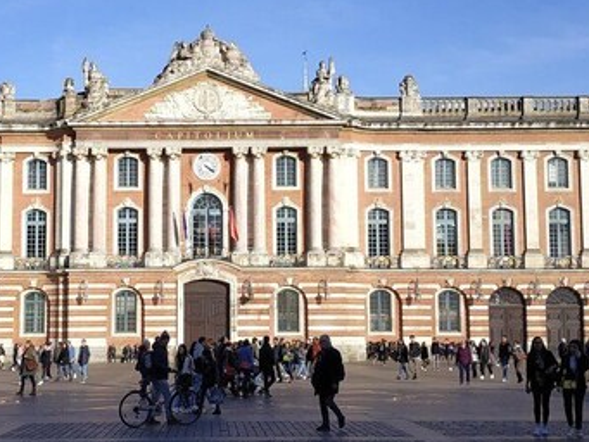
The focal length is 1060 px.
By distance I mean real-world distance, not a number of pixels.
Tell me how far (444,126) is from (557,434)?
38525 mm

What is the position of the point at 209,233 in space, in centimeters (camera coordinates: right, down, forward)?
(-448, 68, 5560)

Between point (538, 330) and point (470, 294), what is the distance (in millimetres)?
3954

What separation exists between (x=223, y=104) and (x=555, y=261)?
63.7ft

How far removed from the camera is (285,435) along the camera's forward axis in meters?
19.7

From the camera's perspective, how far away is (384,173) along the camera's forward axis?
57.4 meters

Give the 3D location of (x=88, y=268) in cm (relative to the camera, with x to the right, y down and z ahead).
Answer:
(-1058, 245, 5384)

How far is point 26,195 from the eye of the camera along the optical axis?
184 ft

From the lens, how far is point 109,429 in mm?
21209

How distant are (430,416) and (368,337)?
1270 inches

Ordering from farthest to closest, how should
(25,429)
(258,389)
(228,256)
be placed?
(228,256)
(258,389)
(25,429)

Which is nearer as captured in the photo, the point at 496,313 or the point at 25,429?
the point at 25,429

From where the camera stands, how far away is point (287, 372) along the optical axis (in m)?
46.2

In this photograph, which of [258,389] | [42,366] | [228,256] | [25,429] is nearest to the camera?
[25,429]

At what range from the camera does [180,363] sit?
26144 mm

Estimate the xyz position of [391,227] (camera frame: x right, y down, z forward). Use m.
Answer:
(5.11, 0.32, 57.16)

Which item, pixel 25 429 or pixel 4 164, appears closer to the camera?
pixel 25 429

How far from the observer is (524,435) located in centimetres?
1967

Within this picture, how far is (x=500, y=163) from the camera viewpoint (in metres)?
58.0

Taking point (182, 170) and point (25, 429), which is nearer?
point (25, 429)

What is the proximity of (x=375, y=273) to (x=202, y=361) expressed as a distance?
105 ft

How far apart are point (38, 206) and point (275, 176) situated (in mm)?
12842

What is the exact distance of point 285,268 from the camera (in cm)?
5444
